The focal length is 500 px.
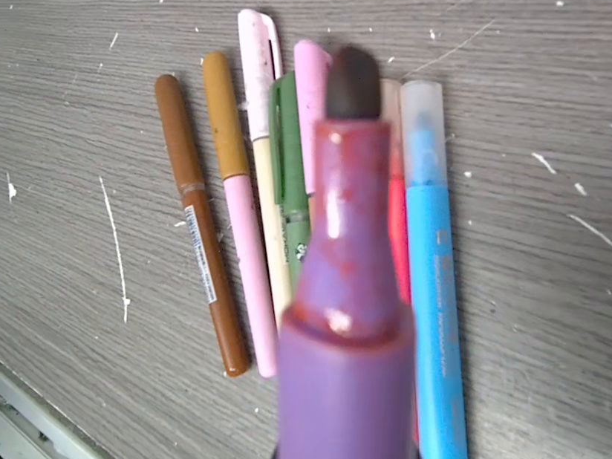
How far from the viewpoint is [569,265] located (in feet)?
0.501

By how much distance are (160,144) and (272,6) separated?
91mm

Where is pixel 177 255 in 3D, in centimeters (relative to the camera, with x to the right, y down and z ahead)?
(-6.2, 1.0, 25.6)

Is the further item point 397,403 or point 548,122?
point 548,122

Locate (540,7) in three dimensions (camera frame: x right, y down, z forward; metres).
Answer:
(0.080, -0.071, 0.156)

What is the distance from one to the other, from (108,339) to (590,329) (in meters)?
0.235

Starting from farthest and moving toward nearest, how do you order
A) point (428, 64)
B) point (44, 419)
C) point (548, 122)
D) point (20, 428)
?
point (20, 428) > point (44, 419) > point (428, 64) > point (548, 122)

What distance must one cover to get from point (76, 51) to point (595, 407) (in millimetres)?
321

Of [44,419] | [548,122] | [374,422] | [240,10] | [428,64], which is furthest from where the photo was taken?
[44,419]

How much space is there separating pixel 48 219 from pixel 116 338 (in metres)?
0.094

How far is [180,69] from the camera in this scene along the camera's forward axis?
25.9 centimetres

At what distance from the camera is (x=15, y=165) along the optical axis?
350 mm

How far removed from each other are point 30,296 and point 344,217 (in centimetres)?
33.2

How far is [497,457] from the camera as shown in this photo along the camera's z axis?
166 mm

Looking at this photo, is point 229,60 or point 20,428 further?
point 20,428

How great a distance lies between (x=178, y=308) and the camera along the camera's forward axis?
255 millimetres

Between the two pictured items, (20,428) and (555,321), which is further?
(20,428)

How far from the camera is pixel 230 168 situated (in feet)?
0.726

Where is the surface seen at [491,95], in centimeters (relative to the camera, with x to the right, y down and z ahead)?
(6.5, -4.4, 16.6)

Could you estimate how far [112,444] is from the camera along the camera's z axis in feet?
0.920

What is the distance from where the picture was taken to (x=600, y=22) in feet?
0.477

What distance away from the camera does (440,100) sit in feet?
0.559

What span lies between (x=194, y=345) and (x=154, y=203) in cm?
7.2
